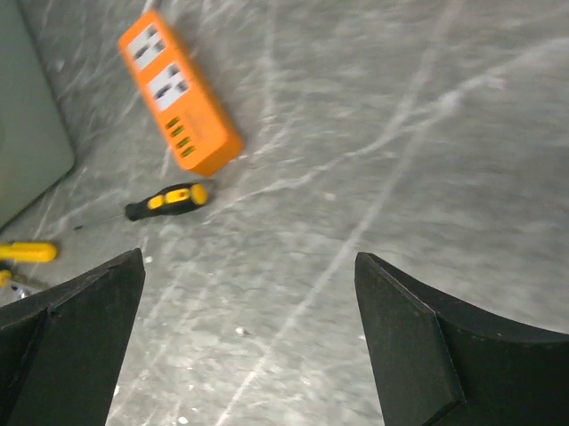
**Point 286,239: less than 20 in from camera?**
yes

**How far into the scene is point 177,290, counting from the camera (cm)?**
around 34.0 cm

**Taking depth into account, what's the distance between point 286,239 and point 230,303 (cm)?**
around 7.2 cm

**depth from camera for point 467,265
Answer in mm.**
around 268 mm

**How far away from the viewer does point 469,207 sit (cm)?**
around 27.2 cm

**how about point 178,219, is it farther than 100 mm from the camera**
yes

